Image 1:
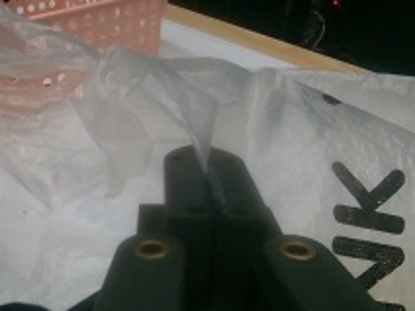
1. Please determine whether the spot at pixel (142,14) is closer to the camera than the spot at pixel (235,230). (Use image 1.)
No
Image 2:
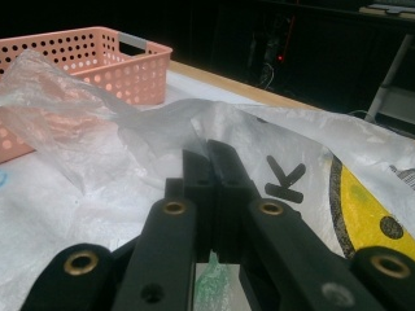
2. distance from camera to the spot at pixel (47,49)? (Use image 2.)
18.3 inches
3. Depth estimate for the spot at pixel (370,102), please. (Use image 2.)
61.6 inches
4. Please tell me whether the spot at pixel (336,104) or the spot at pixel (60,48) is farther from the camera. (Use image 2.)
The spot at pixel (336,104)
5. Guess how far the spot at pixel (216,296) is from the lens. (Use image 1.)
3.2 inches
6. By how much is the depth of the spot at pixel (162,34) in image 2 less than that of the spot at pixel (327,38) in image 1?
18.7 inches
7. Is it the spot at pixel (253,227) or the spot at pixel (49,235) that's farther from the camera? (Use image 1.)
The spot at pixel (49,235)
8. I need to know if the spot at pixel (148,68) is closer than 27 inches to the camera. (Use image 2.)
Yes
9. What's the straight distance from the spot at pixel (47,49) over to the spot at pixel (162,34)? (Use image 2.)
45.7 inches
